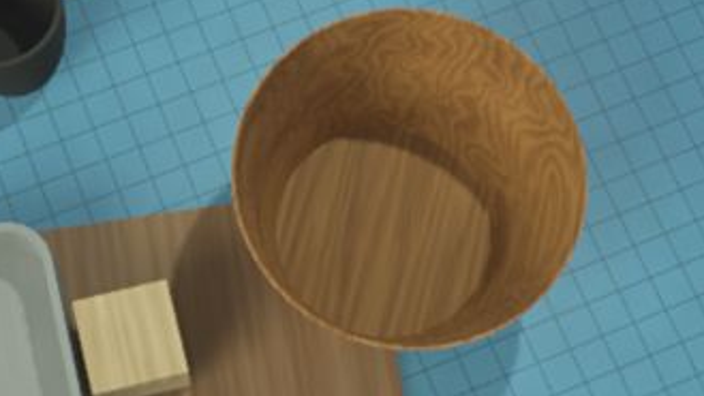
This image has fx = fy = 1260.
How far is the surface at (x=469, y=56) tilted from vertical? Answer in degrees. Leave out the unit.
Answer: 12
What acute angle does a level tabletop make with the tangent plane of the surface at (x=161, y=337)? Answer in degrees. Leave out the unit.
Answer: 0
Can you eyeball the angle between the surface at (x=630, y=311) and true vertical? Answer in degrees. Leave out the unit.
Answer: 90
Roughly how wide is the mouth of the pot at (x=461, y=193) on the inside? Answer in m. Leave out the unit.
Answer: 0.153
